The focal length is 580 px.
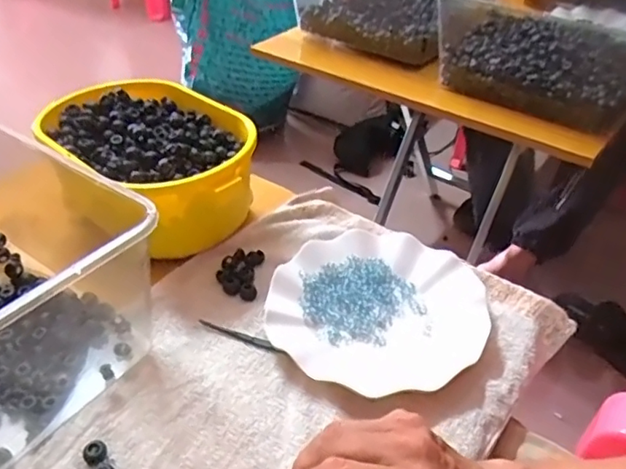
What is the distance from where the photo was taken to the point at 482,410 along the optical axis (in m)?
0.432

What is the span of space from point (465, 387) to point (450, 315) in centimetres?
7.3

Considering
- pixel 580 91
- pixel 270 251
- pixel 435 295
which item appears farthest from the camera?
pixel 580 91

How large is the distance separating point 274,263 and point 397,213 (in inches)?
44.04

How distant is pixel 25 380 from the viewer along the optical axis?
446 mm

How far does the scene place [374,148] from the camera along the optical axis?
5.505 feet

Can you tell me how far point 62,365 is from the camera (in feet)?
1.501

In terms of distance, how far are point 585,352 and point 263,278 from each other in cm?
85.6

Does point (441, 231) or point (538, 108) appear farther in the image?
point (441, 231)

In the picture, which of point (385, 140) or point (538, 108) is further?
point (385, 140)

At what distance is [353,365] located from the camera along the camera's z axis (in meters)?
0.458

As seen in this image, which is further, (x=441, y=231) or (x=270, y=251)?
(x=441, y=231)

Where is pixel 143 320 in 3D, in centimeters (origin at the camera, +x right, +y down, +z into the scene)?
(-14.2, 7.2, 48.5)

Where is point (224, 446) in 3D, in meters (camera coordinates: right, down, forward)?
(-0.063, 0.151, 0.412)

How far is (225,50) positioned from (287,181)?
0.389 m

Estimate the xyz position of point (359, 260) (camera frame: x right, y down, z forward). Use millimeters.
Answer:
(44, 24, 544)

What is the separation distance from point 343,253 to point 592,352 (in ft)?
2.669

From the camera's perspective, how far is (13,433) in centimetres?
41.7

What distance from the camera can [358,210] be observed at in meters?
1.543

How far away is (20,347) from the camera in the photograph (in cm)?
47.1

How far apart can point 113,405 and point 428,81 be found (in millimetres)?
707

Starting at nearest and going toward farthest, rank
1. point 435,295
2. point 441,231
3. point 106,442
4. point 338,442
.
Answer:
point 338,442 → point 106,442 → point 435,295 → point 441,231

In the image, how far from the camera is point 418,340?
1.593 feet
